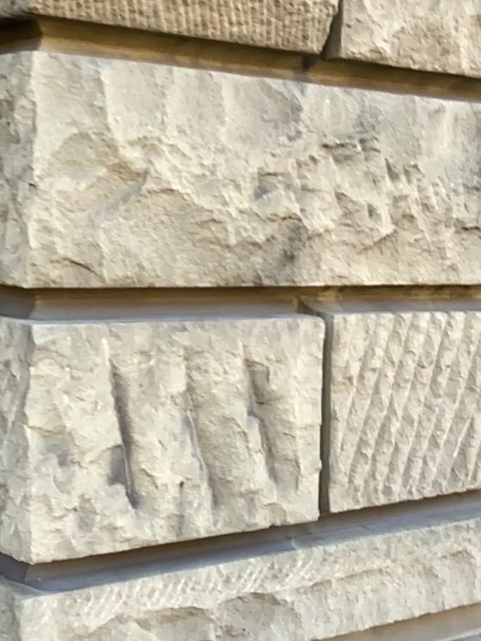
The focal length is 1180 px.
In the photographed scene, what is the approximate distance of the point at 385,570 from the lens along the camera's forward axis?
2791 millimetres

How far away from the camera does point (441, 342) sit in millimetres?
2907

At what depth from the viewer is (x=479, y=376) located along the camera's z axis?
3.02 m

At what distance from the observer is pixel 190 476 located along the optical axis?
2.41 meters

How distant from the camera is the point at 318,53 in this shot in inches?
102

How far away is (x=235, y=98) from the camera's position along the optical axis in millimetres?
2393

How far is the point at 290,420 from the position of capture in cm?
260

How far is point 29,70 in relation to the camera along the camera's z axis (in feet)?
7.14

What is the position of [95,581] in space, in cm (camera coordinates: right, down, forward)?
(-28, 51, 232)

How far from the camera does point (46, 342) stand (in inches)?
86.6

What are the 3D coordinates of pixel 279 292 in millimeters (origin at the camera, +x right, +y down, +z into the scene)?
(83, -60, 2544)
